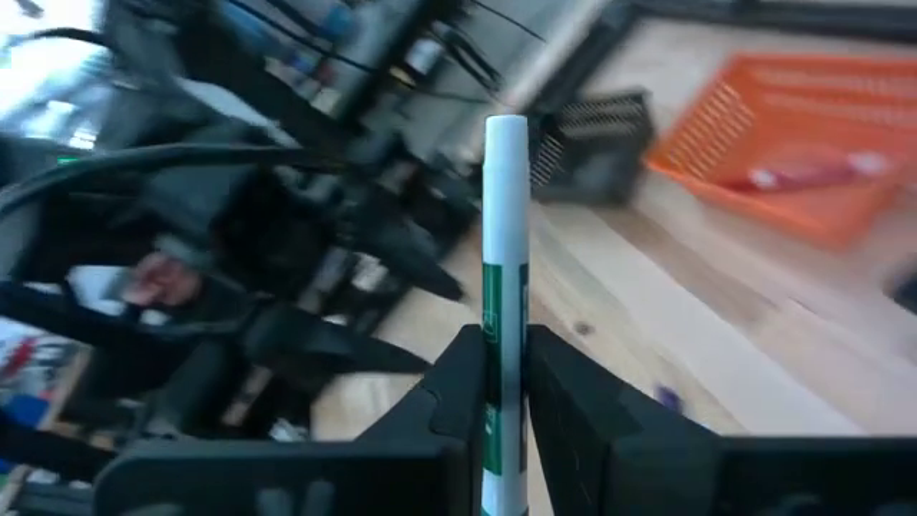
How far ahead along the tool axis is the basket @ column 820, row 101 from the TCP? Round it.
~10 inches
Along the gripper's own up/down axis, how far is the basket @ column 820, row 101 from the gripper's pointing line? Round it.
2 inches up
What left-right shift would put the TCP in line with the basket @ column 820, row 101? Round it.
10 inches right
